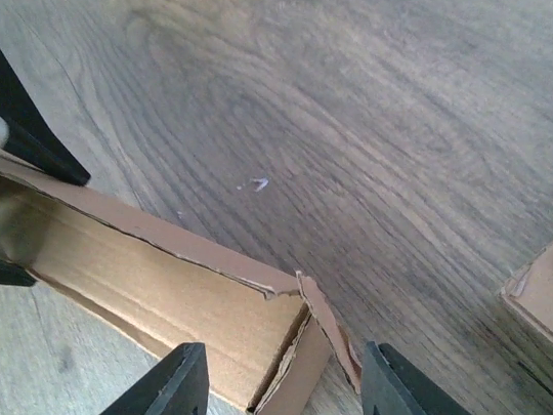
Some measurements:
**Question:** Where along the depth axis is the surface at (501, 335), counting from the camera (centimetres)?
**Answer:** approximately 21.0 centimetres

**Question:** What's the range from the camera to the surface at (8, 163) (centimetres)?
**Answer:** approximately 17.5 centimetres

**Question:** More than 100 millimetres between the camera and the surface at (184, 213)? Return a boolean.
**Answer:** true

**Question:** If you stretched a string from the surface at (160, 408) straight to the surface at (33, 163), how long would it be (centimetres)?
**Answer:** approximately 15.0 centimetres

